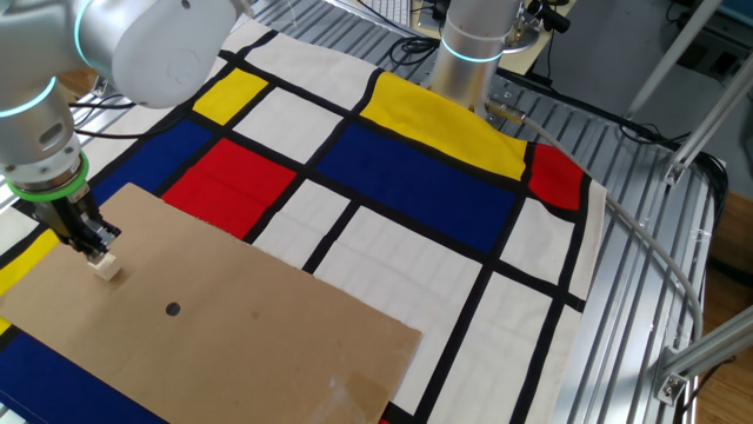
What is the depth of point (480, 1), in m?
0.927
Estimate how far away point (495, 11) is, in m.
0.932
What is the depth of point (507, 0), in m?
0.918
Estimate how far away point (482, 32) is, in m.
0.966
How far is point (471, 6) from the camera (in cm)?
94.2
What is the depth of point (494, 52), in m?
1.010
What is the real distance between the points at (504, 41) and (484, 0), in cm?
10.8
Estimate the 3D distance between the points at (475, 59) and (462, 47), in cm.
3.4
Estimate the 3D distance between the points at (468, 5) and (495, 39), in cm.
8.4
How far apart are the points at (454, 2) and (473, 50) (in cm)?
9.1
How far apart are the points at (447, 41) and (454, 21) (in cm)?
4.8
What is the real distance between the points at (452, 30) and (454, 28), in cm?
0.8
